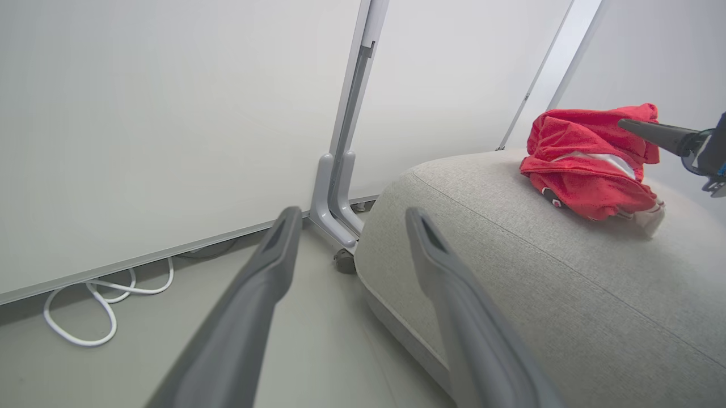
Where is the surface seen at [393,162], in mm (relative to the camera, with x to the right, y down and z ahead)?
(101, -108, 907)

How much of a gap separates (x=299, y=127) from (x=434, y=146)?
1.936ft

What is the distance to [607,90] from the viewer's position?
1099 millimetres

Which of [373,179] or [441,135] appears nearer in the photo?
[373,179]

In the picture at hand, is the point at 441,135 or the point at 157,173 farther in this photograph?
the point at 441,135

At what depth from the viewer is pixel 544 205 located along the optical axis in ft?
1.236

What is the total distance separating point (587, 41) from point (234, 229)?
4.935ft

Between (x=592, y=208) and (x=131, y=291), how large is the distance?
29.21 inches

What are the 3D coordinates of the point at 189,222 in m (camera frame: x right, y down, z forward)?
(-0.327, 0.051, 0.519)

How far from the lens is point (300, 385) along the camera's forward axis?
1.464 ft

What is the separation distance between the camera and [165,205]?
0.471 metres

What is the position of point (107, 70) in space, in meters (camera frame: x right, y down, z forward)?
(-0.323, -0.158, 0.336)

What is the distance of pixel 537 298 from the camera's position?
0.307 m

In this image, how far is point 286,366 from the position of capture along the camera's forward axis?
1.526 ft

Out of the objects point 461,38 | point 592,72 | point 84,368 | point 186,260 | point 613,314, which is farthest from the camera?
point 592,72

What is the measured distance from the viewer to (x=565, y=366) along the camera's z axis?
0.288m

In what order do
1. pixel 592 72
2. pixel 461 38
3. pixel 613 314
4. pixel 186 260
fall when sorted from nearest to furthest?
pixel 613 314 → pixel 186 260 → pixel 461 38 → pixel 592 72

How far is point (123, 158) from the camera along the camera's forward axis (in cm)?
39.4

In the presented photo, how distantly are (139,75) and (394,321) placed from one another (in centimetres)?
53.1

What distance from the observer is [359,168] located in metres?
0.807

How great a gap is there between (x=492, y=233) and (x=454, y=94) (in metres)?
0.703

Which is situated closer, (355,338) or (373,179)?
(355,338)

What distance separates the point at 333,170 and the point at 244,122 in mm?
289
